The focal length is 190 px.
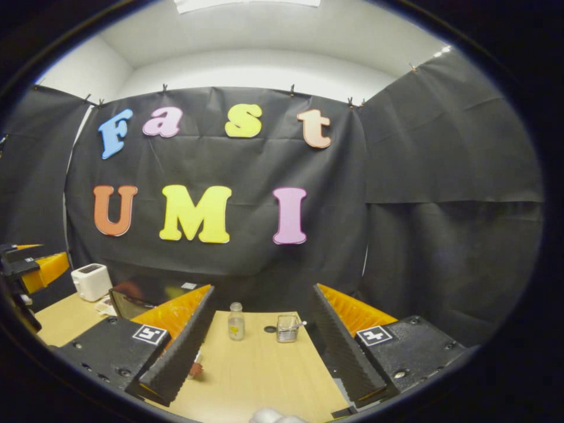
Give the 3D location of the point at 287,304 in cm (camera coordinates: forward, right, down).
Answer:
(87.1, 4.1, 54.4)

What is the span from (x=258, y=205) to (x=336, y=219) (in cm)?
39.9

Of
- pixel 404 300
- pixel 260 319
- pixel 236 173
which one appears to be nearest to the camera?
pixel 404 300

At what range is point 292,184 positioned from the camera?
0.890 metres

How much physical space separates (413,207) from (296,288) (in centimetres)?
69.5

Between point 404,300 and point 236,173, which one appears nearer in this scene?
point 404,300

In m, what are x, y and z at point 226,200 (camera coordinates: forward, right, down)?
(0.851, -0.259, -0.062)

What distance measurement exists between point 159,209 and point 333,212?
86.2 cm

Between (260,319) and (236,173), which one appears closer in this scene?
(260,319)

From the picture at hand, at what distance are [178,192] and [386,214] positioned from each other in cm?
98.8

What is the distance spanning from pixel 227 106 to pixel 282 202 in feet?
2.213

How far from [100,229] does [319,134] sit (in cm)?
133.1

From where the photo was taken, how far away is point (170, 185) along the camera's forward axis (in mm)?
789

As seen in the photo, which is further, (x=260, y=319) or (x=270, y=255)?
(x=270, y=255)

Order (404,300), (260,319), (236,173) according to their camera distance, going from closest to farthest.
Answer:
1. (404,300)
2. (260,319)
3. (236,173)

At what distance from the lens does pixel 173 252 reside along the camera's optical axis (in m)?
0.781

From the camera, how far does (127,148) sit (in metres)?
0.690

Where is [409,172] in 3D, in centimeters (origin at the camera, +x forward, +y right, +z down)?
(62.5, 52.7, -18.1)

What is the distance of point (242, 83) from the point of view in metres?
0.866

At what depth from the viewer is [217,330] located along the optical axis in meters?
0.581

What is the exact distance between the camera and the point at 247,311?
33.12 inches

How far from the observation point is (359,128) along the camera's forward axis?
0.955m

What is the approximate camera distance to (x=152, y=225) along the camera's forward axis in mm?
740
